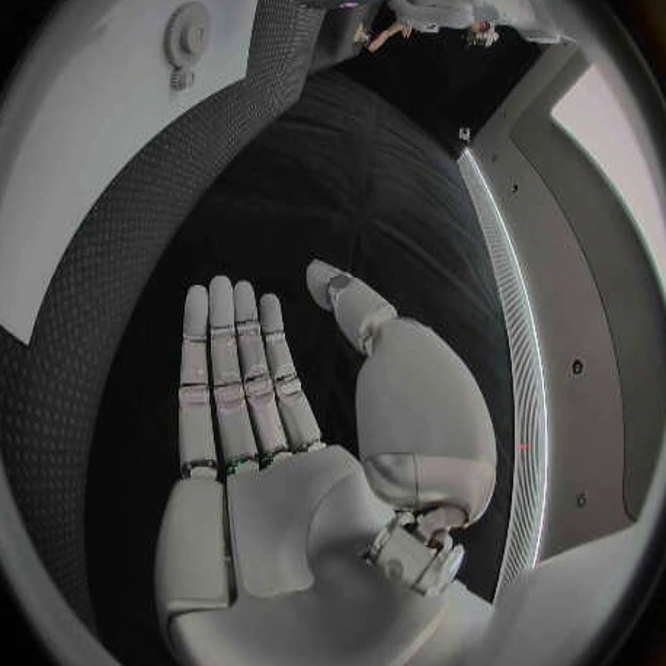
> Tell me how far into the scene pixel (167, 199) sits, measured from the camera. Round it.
Maybe 17 cm.
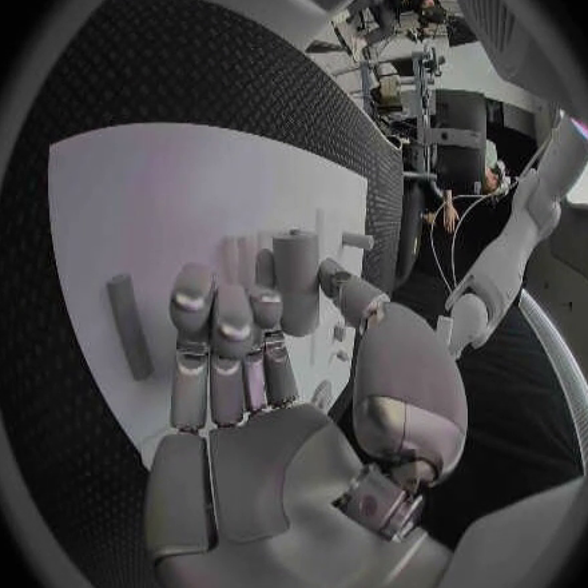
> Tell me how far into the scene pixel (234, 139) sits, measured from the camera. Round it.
Maybe 11 cm.
